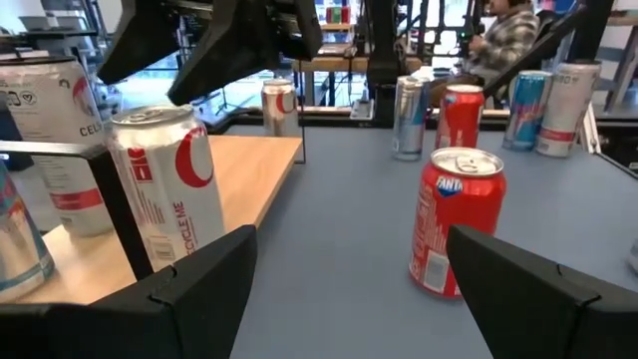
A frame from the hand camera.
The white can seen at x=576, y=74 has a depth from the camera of four hundred ninety-nine millimetres.
